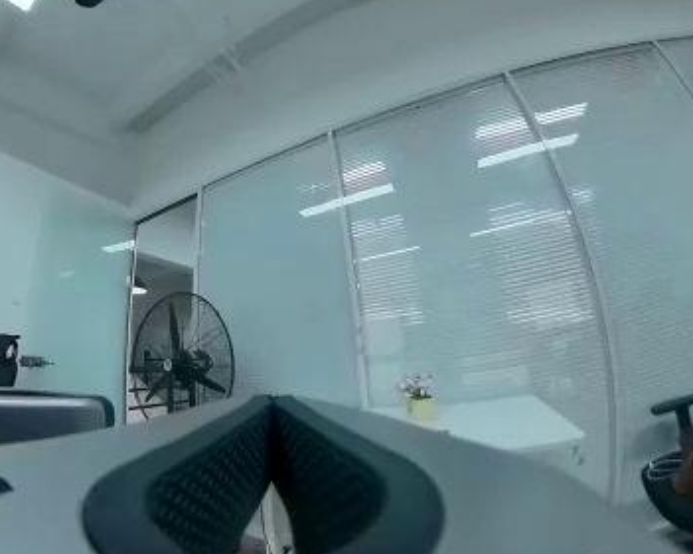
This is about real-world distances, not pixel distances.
Between point (453, 158) and point (384, 12), how far is it?
Answer:
about 1.37 meters
Say the depth of point (180, 133).
Answer:
about 2.28 meters
Range to point (384, 12)?
Answer:
about 1.78 meters
Nearer to camera: point (405, 418), or point (453, 158)?
Answer:
point (405, 418)
